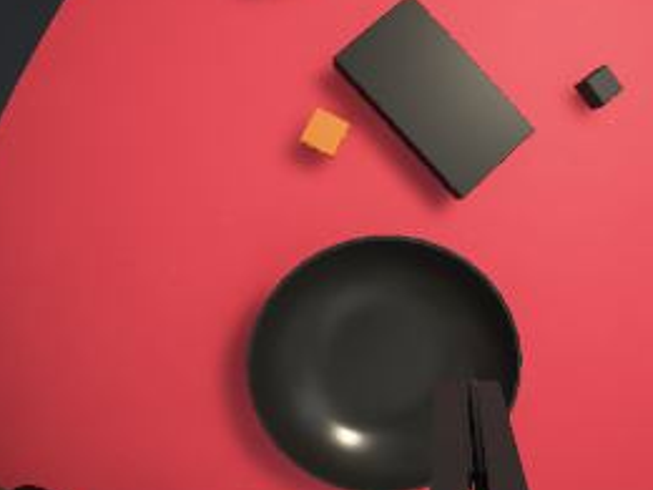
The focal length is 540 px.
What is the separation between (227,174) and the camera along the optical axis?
0.367m

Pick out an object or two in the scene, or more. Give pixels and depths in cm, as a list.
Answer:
- cube (599, 86): 32.9 cm
- bowl (375, 358): 37.0 cm
- block (325, 131): 33.8 cm
- box (433, 96): 33.1 cm

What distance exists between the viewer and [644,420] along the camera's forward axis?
372 millimetres

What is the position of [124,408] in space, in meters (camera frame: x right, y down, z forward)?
(-0.157, 0.124, 0.385)

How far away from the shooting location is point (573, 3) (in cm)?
34.6

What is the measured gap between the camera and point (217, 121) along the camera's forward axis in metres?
0.364

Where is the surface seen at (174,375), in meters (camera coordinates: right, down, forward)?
(-0.113, 0.095, 0.381)

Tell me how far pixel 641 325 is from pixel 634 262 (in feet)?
0.168

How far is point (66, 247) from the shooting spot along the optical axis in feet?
1.235

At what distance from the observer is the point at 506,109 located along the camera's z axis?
33.0 cm

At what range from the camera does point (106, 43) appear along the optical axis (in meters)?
0.362

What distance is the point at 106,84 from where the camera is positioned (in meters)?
0.365
